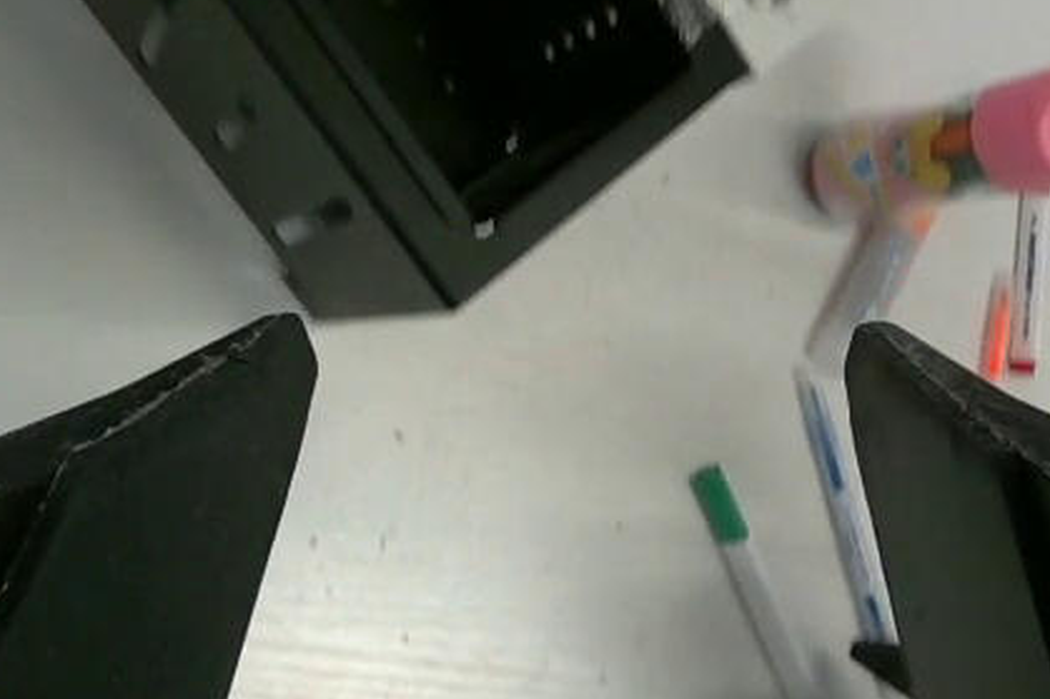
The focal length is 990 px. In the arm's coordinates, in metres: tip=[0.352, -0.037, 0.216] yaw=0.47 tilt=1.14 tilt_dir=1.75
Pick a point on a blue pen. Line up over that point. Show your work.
Blue pen: at (815, 409)
Spot straight below the gripper: (274, 368)
Offset right in the image ≈ 0.227 m
Offset up in the image ≈ -0.013 m
Image right, in the arm's axes = (cos(yaw), sin(yaw)) = (cos(0.47), sin(0.47)) = (0.892, 0.453)
Image up, in the arm's axes = (-sin(yaw), cos(yaw)) = (-0.453, 0.892)
Move = offset right · image right + offset up · image up = 0.227 · (0.892, 0.453) + (-0.013) · (-0.453, 0.892) = (0.208, 0.091) m
Target = tip + move = (0.352, -0.037) + (0.208, 0.091) = (0.560, 0.054) m
Length of the move = √(0.208² + 0.091²) = 0.227 m
Lined up already (within 0.02 m)? 0.227 ≥ 0.02, so no
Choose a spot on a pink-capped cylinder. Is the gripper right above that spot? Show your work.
Pink-capped cylinder: at (1043, 131)
Spot straight below the gripper: (274, 368)
Offset right in the image ≈ 0.220 m
Offset up in the image ≈ 0.081 m
Image right, in the arm's axes = (cos(yaw), sin(yaw)) = (cos(0.47), sin(0.47)) = (0.892, 0.453)
Image up, in the arm's axes = (-sin(yaw), cos(yaw)) = (-0.453, 0.892)
Move = offset right · image right + offset up · image up = 0.220 · (0.892, 0.453) + 0.081 · (-0.453, 0.892) = (0.160, 0.172) m
Target = tip + move = (0.352, -0.037) + (0.160, 0.172) = (0.512, 0.135) m
Length of the move = √(0.160² + 0.172²) = 0.235 m
Lined up (within 0.02 m)? 0.235 ≥ 0.02, so no
